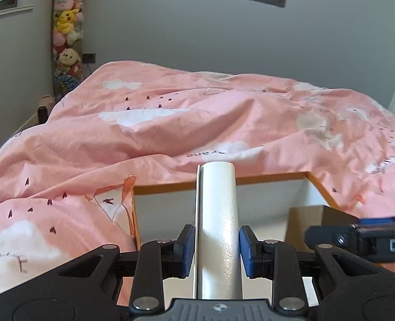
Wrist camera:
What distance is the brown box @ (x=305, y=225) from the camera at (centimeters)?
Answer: 18.0 cm
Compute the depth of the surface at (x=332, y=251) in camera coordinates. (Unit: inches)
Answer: 3.3 in
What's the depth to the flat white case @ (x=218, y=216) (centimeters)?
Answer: 14.8 cm
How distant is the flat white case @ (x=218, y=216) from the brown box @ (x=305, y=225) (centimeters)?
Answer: 8.2 cm
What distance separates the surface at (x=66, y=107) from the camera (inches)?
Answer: 24.6 in
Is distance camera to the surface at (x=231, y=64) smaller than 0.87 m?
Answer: no
